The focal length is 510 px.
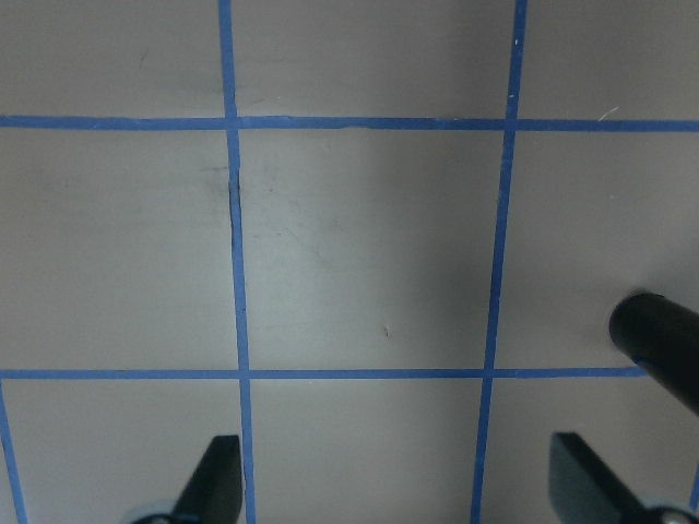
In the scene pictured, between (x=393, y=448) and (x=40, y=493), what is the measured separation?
1.212ft

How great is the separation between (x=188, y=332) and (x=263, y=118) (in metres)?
0.212

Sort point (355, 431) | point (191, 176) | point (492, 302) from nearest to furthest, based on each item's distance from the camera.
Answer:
point (191, 176)
point (492, 302)
point (355, 431)

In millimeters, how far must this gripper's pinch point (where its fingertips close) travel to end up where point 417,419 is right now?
371

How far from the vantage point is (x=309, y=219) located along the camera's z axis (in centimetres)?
45.5

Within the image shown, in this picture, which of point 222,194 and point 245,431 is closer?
point 222,194

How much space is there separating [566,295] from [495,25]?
0.826 ft

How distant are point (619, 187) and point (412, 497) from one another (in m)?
0.374

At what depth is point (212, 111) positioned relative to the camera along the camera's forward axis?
42.8 cm

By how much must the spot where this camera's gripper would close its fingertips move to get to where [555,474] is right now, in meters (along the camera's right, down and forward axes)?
(0.045, 0.002, -0.018)

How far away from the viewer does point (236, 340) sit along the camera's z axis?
19.04 inches

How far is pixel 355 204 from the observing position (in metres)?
0.453

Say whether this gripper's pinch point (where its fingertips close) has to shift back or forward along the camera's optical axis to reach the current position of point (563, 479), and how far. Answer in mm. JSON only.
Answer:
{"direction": "back", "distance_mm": 24}

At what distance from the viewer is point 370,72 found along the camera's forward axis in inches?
16.70

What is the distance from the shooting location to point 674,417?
0.522 m

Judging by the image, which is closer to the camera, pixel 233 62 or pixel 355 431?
pixel 233 62

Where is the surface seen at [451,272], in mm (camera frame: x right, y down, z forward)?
(91, 11, 472)

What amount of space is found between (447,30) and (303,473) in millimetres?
445

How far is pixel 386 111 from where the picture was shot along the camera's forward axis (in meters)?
0.433

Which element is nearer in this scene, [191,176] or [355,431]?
[191,176]

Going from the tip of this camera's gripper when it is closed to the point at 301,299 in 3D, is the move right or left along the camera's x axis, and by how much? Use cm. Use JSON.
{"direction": "left", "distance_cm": 6.1}

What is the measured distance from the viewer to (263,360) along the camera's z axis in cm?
49.0

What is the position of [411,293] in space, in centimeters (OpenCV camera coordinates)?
(5.4, 3.0, 47.7)

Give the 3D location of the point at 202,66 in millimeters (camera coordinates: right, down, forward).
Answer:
(-126, -162, 419)

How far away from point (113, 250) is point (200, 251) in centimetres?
7.8

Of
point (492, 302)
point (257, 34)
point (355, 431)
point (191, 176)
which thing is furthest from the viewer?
point (355, 431)

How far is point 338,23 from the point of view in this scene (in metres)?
0.413
